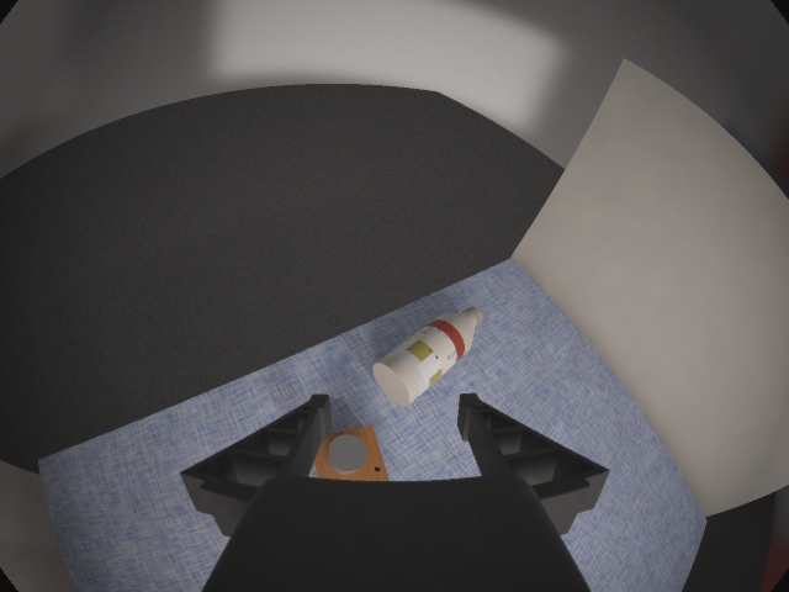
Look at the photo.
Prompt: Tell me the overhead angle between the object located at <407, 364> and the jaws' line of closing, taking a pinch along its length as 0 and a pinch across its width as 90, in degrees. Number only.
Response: 43

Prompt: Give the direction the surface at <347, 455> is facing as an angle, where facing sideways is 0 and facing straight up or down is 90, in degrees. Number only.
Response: 90

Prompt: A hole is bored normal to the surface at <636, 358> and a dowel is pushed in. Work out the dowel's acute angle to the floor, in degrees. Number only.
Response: 0

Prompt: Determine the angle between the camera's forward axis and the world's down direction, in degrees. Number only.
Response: 41

